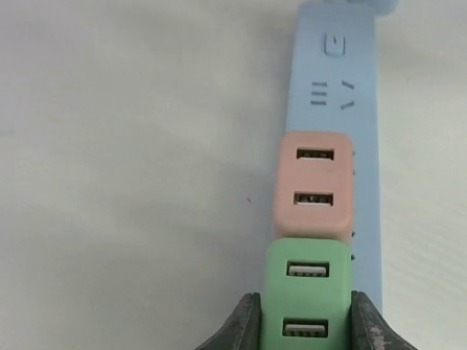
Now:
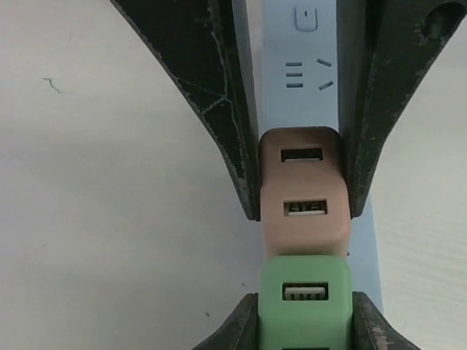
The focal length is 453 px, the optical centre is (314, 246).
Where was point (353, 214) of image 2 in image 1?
moved
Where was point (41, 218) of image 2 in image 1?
[112, 97]
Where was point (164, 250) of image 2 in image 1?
[217, 142]
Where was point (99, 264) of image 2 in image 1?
[160, 144]
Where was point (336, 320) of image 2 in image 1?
moved
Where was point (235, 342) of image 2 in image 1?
on the gripper
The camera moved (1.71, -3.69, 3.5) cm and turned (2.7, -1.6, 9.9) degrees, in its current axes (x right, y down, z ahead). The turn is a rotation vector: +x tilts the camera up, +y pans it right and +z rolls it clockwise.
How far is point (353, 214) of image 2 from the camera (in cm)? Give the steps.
Same point in image 1: it moved, so can't triangulate
Depth by eye: about 14.5 cm
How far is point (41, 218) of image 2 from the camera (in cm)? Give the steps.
Same point in image 1: (112, 97)
Lens distortion: small
Without the rotation = (112, 97) rotated by (-2.7, 1.6, -9.9) degrees = (109, 157)
Parallax in x = 109 - 41 = 68 px
Pixels from centre = 109 - 314 = -205 px
Depth = (focal length * move right - pixels from centre * move ahead) / parallax = (453 * 1.71 - (-205) * 3.5) / 68 = (774.63 - (-717.5)) / 68 = 1492.13 / 68 = 21.9 cm
